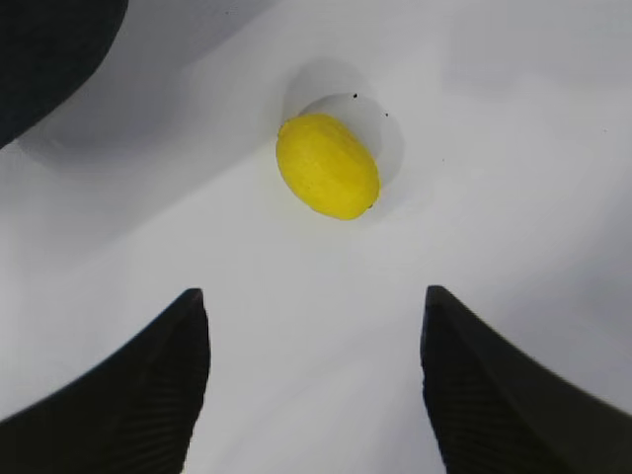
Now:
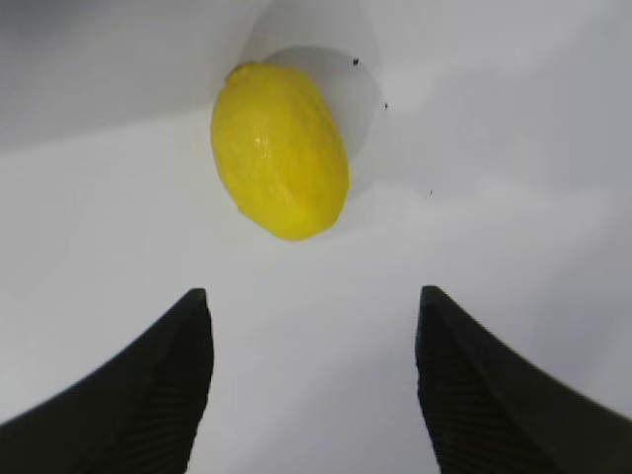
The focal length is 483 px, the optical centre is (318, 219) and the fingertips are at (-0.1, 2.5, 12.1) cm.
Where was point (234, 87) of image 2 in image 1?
[284, 137]
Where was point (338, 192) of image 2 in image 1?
[372, 180]
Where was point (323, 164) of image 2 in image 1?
[354, 163]
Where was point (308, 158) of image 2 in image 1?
[344, 162]
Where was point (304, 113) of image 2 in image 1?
[334, 136]
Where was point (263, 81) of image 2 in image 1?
[301, 126]
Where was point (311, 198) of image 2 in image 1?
[354, 188]
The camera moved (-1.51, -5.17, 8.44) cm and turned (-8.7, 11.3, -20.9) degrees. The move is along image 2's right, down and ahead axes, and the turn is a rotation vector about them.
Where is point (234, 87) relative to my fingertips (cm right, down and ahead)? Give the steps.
Match in image 1: (284, 137)
Lens distortion: small
Without the rotation = (284, 137) rotated by (8.7, -11.3, 20.9) degrees = (232, 32)
Shift in y = 32 - 87 = -55 px
Pixels from centre = 32 - 219 = -187 px
Depth = (focal length * move down - pixels from centre * move ahead) / shift = (483 * (-5.17) - (-187) * 8.44) / (-55) = (-2497.11 - (-1578.28)) / (-55) = -918.83 / (-55) = 16.7 cm
Right of the camera = (x - centre x) * depth / focal length = (234 - 318) * 16.7 / 483 = -2.9 cm
Down from the camera = (y - centre y) * depth / focal length = (87 - 219) * 16.7 / 483 = -4.6 cm
Offset = (right, down, depth) - fingertips = (-2.9, -4.6, 16.7) - (-0.1, 2.5, 12.1) = (-2.8, -7.1, 4.6) cm
If I closed now, would that point be between the fingertips? no
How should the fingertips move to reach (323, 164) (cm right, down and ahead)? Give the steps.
Match in image 1: (354, 163)
Lens distortion: small
Without the rotation = (354, 163) rotated by (8.7, -11.3, 20.9) degrees = (292, 88)
Shift in y = 88 - 164 = -76 px
Pixels from centre = 88 - 219 = -131 px
Depth = (focal length * move down - pixels from centre * move ahead) / shift = (483 * (-5.17) - (-131) * 8.44) / (-76) = (-2497.11 - (-1105.64)) / (-76) = -1391.47 / (-76) = 18.3 cm
Right of the camera = (x - centre x) * depth / focal length = (323 - 318) * 18.3 / 483 = 0.2 cm
Down from the camera = (y - centre y) * depth / focal length = (164 - 219) * 18.3 / 483 = -2.1 cm
Offset = (right, down, depth) - fingertips = (0.2, -2.1, 18.3) - (-0.1, 2.5, 12.1) = (0.3, -4.6, 6.2) cm
If I closed now, would that point be between the fingertips? no
